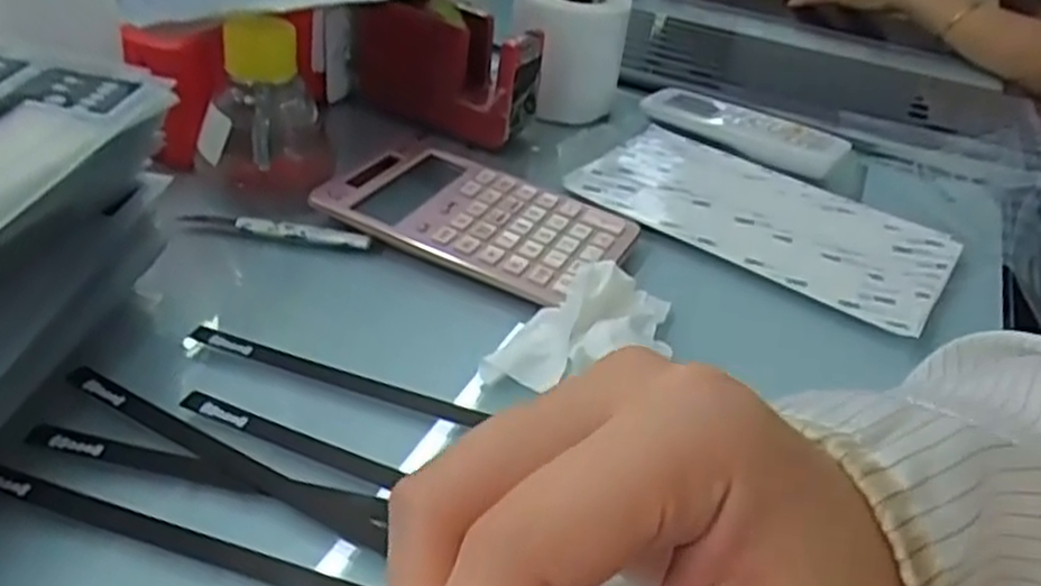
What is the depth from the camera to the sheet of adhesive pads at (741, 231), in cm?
57.5
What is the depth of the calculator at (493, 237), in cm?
51.9
